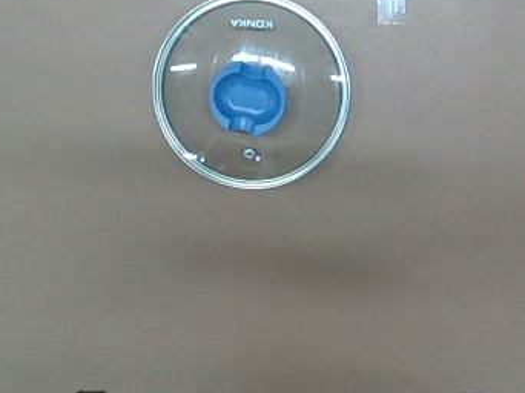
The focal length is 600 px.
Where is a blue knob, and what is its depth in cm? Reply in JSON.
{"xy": [246, 89], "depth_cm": 47.5}
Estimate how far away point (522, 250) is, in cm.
56.4
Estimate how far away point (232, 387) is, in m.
0.59
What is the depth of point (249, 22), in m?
0.50
